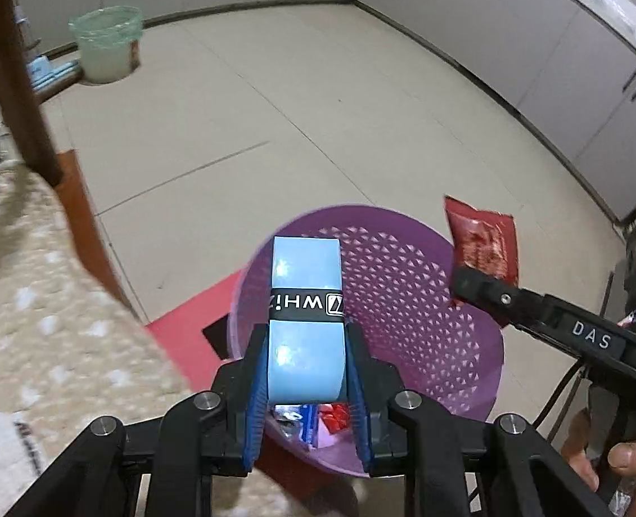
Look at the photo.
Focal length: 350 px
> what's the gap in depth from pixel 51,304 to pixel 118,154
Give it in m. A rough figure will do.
I'd say 0.61 m.
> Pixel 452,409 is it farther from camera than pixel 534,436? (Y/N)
Y
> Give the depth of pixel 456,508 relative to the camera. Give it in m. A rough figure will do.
I'd estimate 0.04 m.
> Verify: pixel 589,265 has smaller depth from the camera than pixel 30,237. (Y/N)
N
